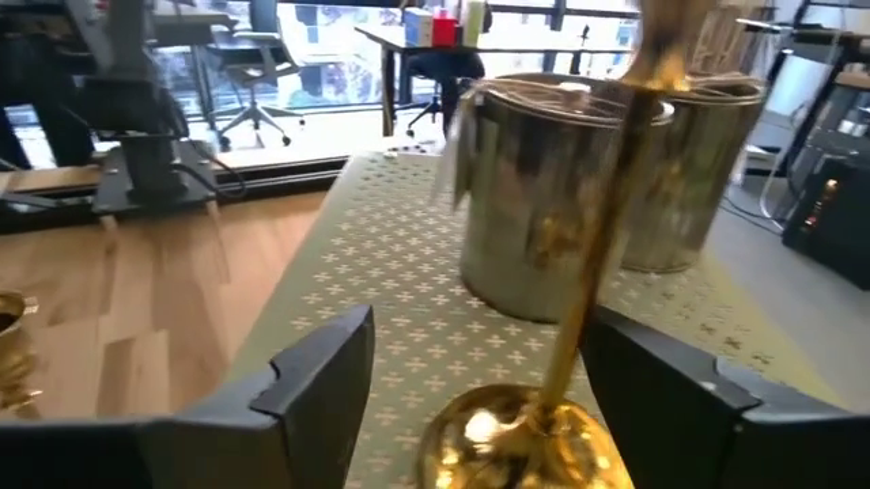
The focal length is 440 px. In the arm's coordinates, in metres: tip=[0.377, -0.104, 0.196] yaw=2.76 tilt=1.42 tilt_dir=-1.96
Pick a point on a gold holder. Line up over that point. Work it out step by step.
Gold holder: pixel (511, 436)
Spot straight below the gripper: (472, 430)
Error right in the image ≈ 0.010 m
Error up in the image ≈ -0.004 m
Image right, in the arm's axes = (cos(yaw), sin(yaw)) = (cos(2.76), sin(2.76)) = (-0.928, 0.372)
Image up, in the arm's axes = (-sin(yaw), cos(yaw)) = (-0.372, -0.928)
Move = error right · image right + error up · image up = 0.010 · (-0.928, 0.372) + (-0.004) · (-0.372, -0.928) = (-0.008, 0.007) m
Goal = tip + move = (0.377, -0.104) + (-0.008, 0.007) = (0.369, -0.097) m
Distance to move = √((-0.008)² + 0.007²) = 0.011 m
Lined up to begin with (within 0.02 m)? 0.011 < 0.02, so yes
